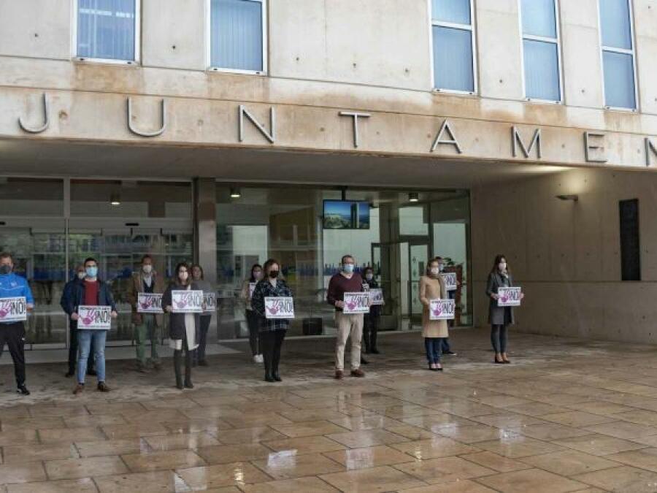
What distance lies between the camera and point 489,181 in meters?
16.3

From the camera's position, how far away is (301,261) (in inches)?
614

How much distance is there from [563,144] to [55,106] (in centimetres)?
789

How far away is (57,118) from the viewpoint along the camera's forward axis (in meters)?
8.20

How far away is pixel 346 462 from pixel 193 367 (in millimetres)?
5803

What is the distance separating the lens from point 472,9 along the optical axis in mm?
11249

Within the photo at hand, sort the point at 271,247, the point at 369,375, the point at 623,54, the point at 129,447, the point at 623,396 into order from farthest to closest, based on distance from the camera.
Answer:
the point at 271,247 → the point at 623,54 → the point at 369,375 → the point at 623,396 → the point at 129,447

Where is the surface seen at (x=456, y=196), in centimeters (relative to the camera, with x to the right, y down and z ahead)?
(327, -127, 1777)

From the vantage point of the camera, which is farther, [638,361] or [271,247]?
[271,247]

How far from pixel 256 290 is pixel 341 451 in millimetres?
4088

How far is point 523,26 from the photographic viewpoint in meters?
11.8

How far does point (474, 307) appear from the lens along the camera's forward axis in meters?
17.7

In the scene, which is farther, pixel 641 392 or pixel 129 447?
pixel 641 392

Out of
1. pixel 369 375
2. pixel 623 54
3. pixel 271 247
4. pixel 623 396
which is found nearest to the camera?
pixel 623 396

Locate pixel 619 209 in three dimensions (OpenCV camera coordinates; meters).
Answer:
(5.97, -0.76, 14.41)

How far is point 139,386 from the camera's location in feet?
31.0

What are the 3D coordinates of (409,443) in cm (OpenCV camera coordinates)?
(76, 185, 649)

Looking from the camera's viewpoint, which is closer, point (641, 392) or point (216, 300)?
point (641, 392)

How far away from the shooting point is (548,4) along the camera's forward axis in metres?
12.0

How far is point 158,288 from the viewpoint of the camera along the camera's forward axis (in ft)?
35.4

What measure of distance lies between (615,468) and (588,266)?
9894mm

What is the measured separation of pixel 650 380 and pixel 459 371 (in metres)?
2.67

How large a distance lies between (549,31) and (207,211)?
7256 millimetres
